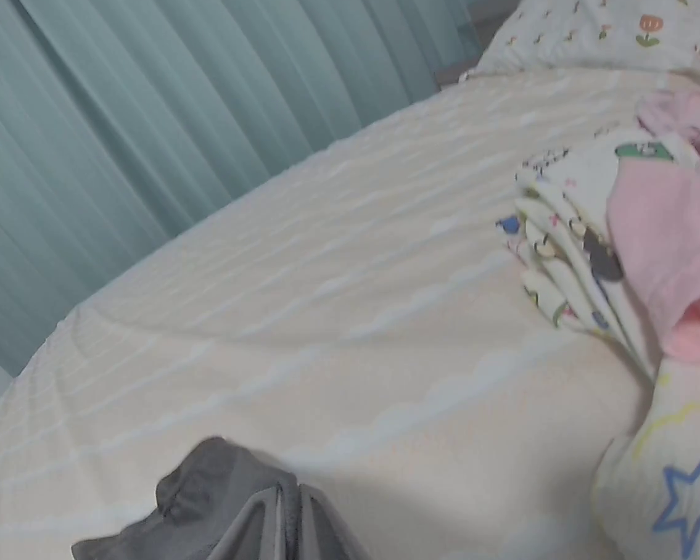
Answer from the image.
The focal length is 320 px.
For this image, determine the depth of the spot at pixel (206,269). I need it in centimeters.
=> 48.4
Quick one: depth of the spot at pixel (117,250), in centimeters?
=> 123.1
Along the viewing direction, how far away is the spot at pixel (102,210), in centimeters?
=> 114.0
